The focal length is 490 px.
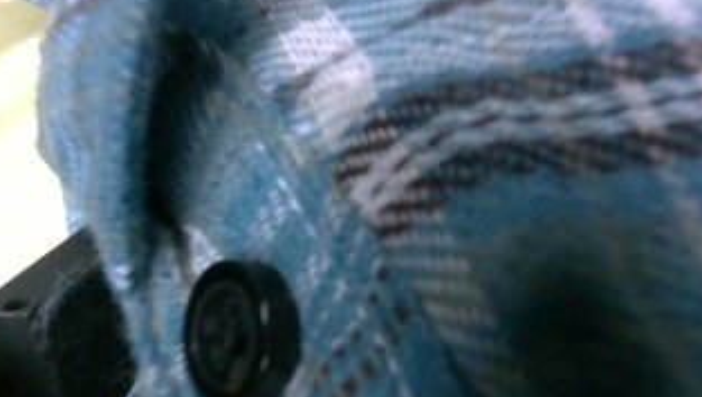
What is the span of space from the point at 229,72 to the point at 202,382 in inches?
1.01

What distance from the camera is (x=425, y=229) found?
0.094 feet

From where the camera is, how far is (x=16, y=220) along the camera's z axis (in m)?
0.15

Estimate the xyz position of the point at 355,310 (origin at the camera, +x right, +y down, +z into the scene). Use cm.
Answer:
(0.0, 0.7, 3.0)

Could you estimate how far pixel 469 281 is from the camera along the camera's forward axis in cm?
2.7

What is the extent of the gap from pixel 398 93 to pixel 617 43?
13 mm

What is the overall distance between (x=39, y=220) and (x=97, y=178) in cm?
13.3

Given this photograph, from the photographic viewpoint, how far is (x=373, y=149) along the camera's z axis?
31mm

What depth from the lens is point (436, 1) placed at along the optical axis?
0.114 feet

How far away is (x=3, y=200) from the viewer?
155 mm

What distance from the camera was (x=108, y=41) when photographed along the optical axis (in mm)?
44

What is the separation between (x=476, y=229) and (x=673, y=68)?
0.01 meters

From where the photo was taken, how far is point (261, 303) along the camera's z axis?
0.03 metres

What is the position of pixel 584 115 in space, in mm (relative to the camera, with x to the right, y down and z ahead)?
(12, -4, 26)

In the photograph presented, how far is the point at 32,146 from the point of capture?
0.520 feet

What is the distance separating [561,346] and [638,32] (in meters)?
0.02

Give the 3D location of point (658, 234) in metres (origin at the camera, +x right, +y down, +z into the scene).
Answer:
(0.017, 0.002, 0.026)
